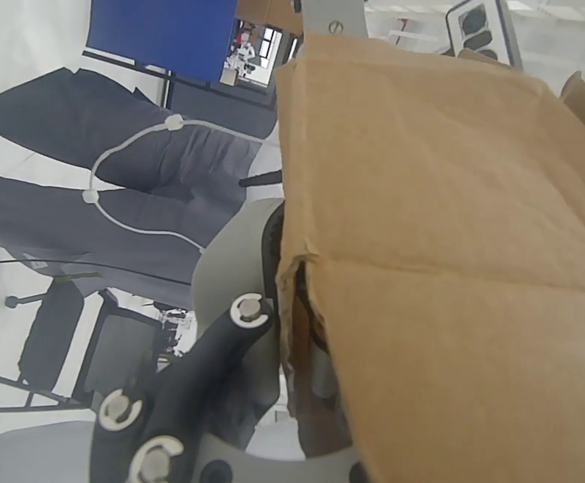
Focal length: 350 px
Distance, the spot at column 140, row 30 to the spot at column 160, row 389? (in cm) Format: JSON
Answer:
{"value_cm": 63.5}
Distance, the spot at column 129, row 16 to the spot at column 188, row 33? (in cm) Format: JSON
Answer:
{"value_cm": 9.1}
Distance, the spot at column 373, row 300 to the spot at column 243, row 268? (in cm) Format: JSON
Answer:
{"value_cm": 4.8}
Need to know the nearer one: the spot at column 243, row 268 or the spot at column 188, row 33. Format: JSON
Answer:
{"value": "spot at column 243, row 268"}
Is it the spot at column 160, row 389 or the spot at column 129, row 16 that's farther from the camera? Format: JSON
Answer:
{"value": "spot at column 129, row 16"}
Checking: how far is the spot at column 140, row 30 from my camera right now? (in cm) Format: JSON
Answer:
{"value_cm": 54.6}
